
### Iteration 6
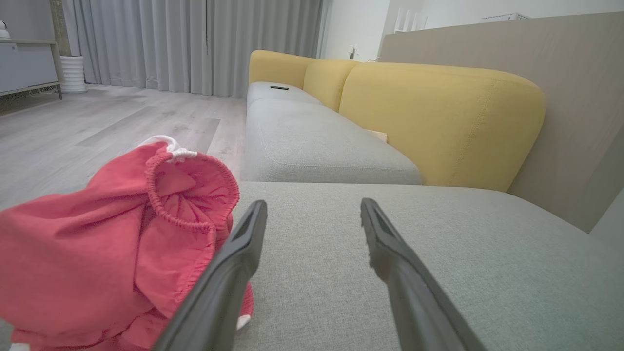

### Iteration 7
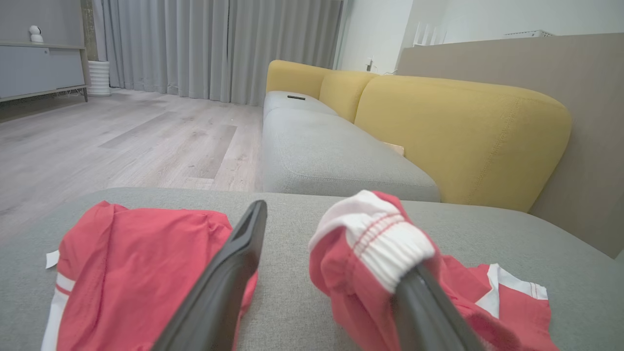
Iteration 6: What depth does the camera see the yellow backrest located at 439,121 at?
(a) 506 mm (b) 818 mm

(b) 818 mm

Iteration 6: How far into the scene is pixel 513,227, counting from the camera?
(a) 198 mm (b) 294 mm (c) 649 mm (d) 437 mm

(d) 437 mm

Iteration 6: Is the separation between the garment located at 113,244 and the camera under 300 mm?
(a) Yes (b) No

(a) Yes

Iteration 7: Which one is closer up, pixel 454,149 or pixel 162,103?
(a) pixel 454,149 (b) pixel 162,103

(a) pixel 454,149

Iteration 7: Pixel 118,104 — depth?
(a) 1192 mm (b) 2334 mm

(b) 2334 mm

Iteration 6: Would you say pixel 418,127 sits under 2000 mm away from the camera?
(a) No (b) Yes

(b) Yes

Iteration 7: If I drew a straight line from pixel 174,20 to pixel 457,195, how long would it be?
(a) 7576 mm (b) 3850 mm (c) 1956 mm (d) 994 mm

(b) 3850 mm

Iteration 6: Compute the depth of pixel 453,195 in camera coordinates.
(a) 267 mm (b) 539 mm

(b) 539 mm

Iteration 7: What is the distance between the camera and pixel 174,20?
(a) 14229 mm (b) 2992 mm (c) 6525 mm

(b) 2992 mm

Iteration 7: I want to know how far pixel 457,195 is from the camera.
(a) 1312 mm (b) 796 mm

(b) 796 mm

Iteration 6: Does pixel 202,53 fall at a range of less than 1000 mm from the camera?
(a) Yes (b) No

(b) No

